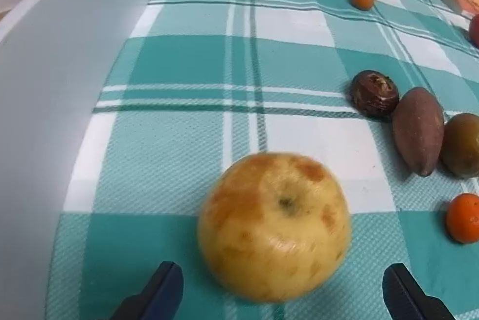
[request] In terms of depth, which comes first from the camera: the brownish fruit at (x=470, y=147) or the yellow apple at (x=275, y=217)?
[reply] The yellow apple
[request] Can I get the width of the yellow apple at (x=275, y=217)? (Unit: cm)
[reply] Roughly 6.0 centimeters
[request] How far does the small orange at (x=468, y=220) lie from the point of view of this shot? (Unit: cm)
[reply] Roughly 16.1 centimeters
